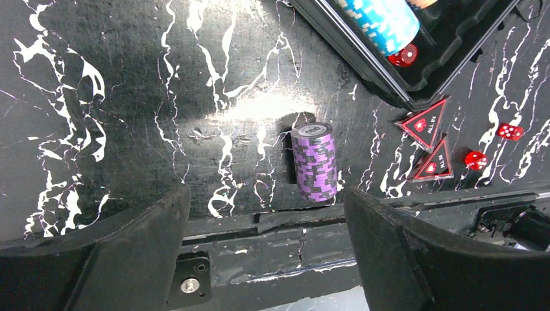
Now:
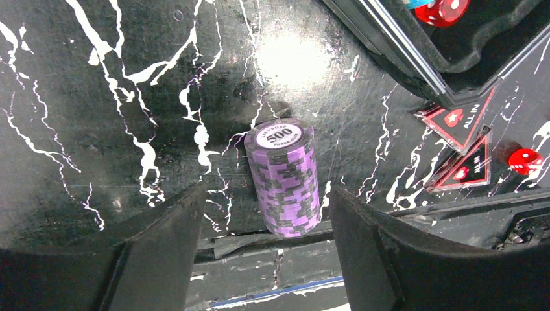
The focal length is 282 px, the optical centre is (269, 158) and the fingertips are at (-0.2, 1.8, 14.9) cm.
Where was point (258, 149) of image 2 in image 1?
[301, 136]
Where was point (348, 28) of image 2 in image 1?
[352, 67]
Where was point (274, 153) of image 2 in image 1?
[312, 138]
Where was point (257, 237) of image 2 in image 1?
[287, 218]
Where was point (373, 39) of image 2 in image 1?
[367, 73]
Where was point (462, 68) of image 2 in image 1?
[417, 88]
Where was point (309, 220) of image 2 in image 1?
[331, 188]
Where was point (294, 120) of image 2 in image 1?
[319, 123]
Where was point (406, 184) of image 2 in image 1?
[393, 176]
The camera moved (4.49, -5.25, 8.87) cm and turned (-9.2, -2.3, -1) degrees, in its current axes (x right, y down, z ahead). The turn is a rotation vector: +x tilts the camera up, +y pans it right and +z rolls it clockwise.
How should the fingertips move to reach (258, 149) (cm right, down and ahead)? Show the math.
Match in image 1: (301, 136)
Lens distortion: small
Without the rotation = (301, 136) rotated by (9.2, 2.3, 1) degrees = (314, 90)
Disparity in y = 90 - 149 = -59 px
Pixels from centre = 90 - 158 = -68 px
Depth = (focal length * move down - pixels from centre * move ahead) / disparity = (282 * (-5.25) - (-68) * 8.87) / (-59) = (-1480.5 - (-603.16)) / (-59) = -877.34 / (-59) = 14.9 cm
Right of the camera = (x - centre x) * depth / focal length = (258 - 269) * 14.9 / 282 = -0.6 cm
Down from the camera = (y - centre y) * depth / focal length = (149 - 158) * 14.9 / 282 = -0.5 cm
Offset = (right, down, depth) - fingertips = (-0.6, -0.5, 14.9) - (-0.2, 1.8, 14.9) = (-0.4, -2.3, 0.0) cm
Would closing now pinch that exact spot? no
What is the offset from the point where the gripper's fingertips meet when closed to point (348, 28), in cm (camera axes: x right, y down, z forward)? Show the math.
Match in image 1: (352, 67)
Lens distortion: small
Without the rotation = (352, 67) rotated by (9.2, 2.3, 1) degrees = (373, 14)
Disparity in x = 373 - 348 = 25 px
Pixels from centre = 373 - 269 = 104 px
Depth = (focal length * move right - pixels from centre * move ahead) / disparity = (282 * 4.49 - 104 * 8.87) / 25 = (1266.18 - 922.48) / 25 = 343.7 / 25 = 13.7 cm
Right of the camera = (x - centre x) * depth / focal length = (348 - 269) * 13.7 / 282 = 3.8 cm
Down from the camera = (y - centre y) * depth / focal length = (28 - 158) * 13.7 / 282 = -6.3 cm
Offset = (right, down, depth) - fingertips = (3.8, -6.3, 13.7) - (-0.2, 1.8, 14.9) = (4.0, -8.1, -1.2) cm
Would closing now pinch that exact spot? no
